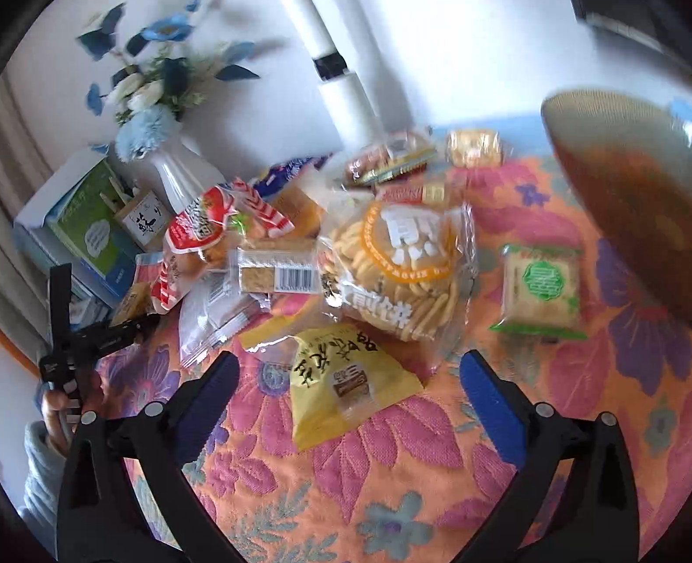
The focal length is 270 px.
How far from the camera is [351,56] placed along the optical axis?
253 millimetres

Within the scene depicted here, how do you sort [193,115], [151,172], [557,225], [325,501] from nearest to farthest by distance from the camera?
[325,501] → [557,225] → [193,115] → [151,172]

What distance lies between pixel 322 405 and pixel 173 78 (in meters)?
0.388

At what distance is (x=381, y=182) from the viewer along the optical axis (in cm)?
21.4

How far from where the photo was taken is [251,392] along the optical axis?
6.34 inches

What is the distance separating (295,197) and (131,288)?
26.1 centimetres

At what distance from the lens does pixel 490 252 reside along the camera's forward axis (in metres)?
0.157

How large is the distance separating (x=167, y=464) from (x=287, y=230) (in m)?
0.174

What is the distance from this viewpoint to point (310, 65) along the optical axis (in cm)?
26.4

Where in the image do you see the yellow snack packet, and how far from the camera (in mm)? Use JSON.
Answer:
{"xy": [342, 382], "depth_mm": 123}

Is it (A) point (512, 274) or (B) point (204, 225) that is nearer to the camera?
(A) point (512, 274)

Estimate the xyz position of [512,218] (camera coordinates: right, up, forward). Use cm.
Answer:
(12.1, 4.5, 16.5)

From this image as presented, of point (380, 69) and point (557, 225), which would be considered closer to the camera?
point (557, 225)

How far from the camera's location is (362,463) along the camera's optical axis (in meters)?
0.111

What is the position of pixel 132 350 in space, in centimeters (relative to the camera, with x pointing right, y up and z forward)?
(-26.6, -8.6, 25.0)

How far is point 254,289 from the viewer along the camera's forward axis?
17.5 centimetres

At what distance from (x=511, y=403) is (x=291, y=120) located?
0.395 metres

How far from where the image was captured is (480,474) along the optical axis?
0.283 feet
